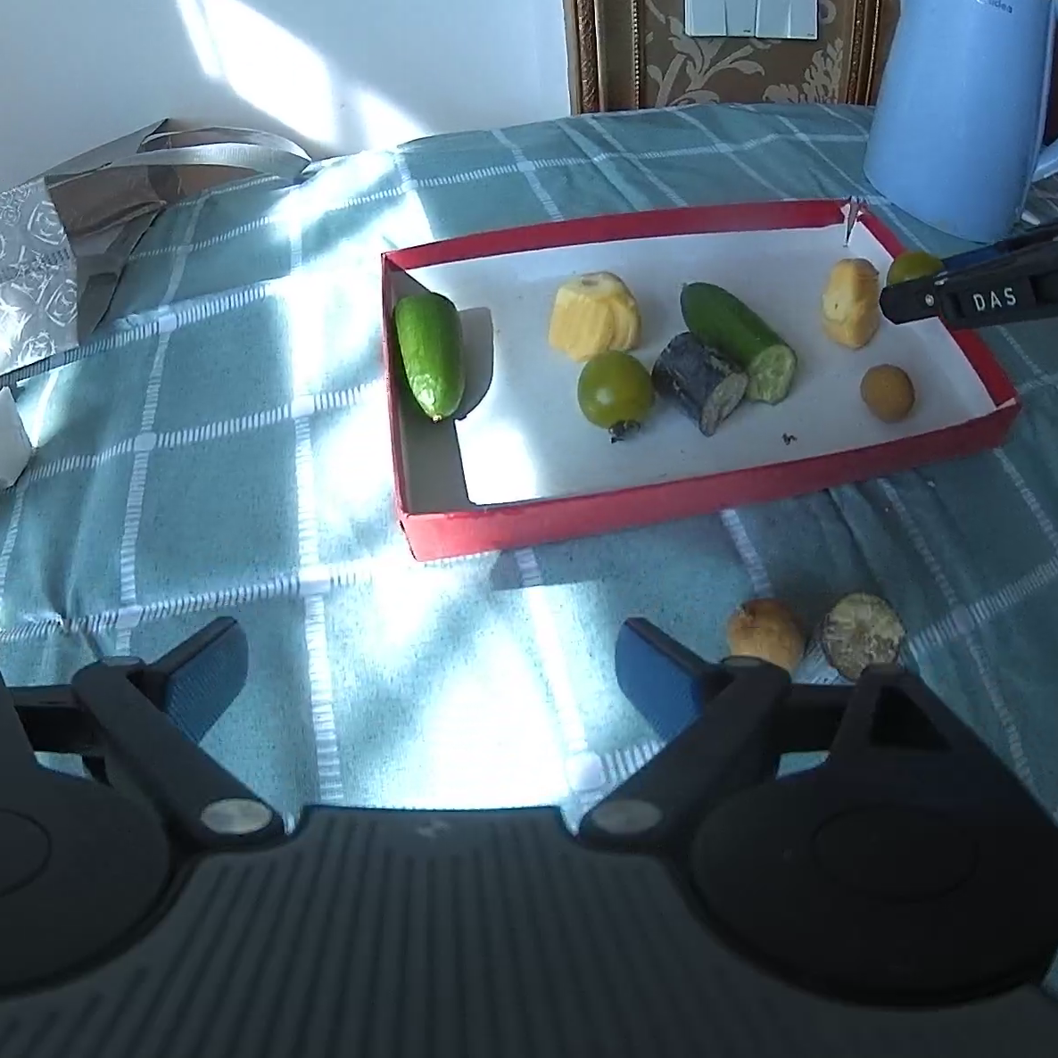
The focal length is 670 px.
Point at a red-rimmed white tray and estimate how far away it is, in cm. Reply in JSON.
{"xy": [515, 472], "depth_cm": 29.4}
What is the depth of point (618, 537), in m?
0.267
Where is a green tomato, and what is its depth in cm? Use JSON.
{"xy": [614, 387], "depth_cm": 28.0}
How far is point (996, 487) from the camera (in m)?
0.246
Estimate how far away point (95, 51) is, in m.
0.529
